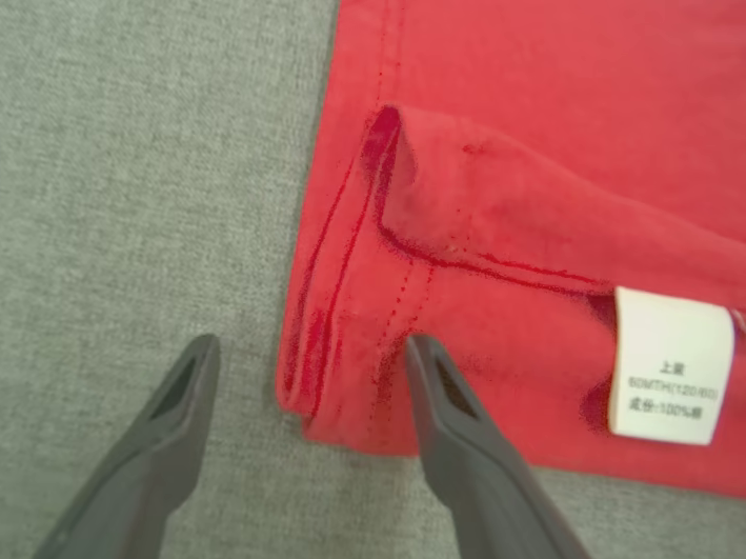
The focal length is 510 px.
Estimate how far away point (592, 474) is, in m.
0.111
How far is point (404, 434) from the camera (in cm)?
10.0
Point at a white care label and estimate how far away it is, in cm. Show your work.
Location: (674, 331)
Edges: (660, 440), (677, 298)
Span in the image = sqrt((677 - 660)**2 + (440 - 298)**2) = 143 px
Real span ~ 3.0 cm
Depth = focal length * real span / span in the image = 510 * 3.0 / 143 = 10.7 cm
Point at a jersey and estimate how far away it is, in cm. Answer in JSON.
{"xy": [628, 113], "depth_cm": 13.8}
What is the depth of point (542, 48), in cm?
13.7
